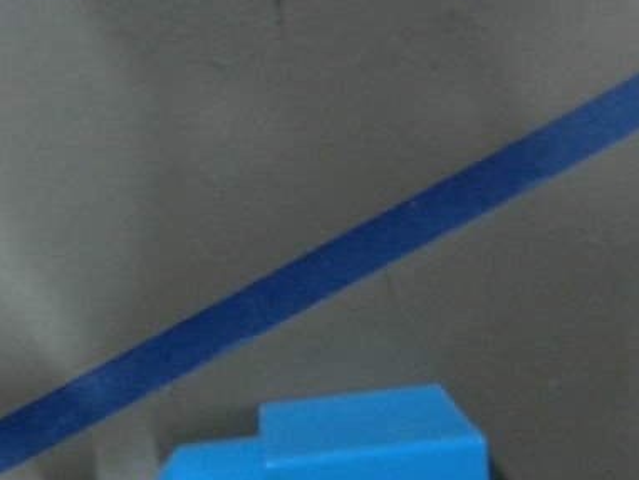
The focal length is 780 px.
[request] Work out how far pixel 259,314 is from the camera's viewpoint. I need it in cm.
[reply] 15.7 cm
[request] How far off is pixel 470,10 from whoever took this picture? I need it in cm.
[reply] 15.5 cm
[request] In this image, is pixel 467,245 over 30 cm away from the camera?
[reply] no
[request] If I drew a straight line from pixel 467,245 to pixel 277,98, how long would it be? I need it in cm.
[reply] 4.9 cm
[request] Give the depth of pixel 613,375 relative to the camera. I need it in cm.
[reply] 16.6 cm
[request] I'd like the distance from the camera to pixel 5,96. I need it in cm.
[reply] 14.8 cm
